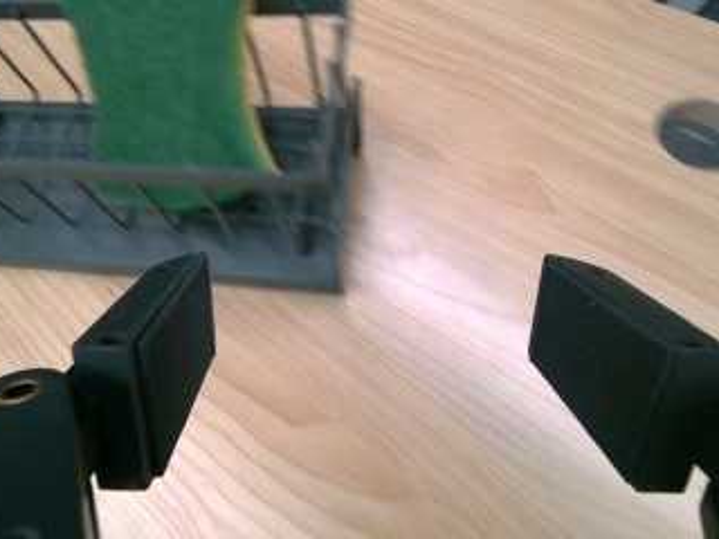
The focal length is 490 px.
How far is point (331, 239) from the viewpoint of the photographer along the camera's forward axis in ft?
0.808

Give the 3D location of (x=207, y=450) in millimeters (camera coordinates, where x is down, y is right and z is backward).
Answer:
(86, -72, -227)

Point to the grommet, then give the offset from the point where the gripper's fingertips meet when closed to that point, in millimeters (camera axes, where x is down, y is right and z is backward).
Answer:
[706,135], offset (-84, 197, -179)

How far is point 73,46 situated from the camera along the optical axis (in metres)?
0.342

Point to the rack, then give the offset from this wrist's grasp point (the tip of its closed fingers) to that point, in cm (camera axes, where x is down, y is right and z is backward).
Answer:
(138, 254), offset (-1.4, -12.1, -14.2)

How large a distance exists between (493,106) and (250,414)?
8.86 inches

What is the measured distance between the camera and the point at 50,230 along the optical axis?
10.22 inches

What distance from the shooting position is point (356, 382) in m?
0.236

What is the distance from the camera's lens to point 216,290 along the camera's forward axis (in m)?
0.260

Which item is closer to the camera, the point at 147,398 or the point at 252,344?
the point at 147,398

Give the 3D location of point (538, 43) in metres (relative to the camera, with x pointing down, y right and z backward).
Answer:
(-0.145, 0.114, -0.318)

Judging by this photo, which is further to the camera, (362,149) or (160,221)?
(362,149)

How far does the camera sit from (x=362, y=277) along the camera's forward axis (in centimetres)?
25.9

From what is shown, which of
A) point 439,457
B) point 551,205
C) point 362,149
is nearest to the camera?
point 439,457

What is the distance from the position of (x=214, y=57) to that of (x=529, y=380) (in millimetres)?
196

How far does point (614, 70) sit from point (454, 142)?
0.112m

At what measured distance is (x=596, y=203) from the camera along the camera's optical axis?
0.882 ft

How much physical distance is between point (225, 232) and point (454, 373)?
0.446ft

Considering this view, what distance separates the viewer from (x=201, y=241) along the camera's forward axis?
25.5 cm
